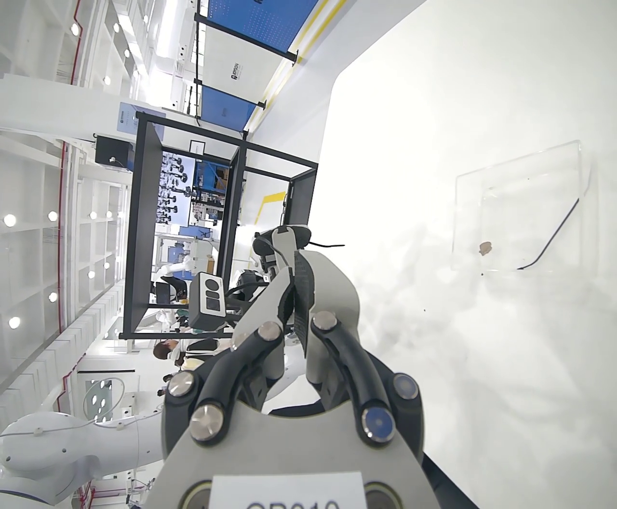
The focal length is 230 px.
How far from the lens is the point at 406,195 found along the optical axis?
0.337 metres

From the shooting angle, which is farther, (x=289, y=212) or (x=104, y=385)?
(x=104, y=385)

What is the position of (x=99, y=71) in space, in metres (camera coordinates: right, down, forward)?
(-3.485, -3.136, 3.612)

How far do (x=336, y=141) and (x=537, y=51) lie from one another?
0.382 m

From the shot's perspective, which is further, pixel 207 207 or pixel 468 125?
pixel 207 207

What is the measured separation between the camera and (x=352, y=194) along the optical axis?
17.89 inches

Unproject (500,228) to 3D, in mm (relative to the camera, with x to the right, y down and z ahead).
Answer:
(197, -24, 223)

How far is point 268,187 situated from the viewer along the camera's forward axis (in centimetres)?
317.6

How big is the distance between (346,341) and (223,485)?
0.048 m

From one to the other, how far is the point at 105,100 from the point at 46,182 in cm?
165.5

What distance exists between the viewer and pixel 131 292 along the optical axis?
778mm

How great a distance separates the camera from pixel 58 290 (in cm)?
394.0

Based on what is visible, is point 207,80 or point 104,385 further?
point 104,385

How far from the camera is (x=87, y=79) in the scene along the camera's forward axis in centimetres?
331.7

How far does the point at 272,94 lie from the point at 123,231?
4.231 meters

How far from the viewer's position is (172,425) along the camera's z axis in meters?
0.061

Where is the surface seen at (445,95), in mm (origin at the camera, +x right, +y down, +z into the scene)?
(191, -211, 295)

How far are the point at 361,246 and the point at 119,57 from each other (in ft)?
20.205

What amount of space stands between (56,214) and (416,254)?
566.2 cm

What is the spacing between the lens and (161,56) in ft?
14.178

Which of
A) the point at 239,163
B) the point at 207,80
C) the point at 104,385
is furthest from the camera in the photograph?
the point at 104,385

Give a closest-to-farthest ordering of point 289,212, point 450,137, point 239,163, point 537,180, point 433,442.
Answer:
point 537,180, point 433,442, point 450,137, point 239,163, point 289,212

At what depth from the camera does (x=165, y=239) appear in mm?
4032
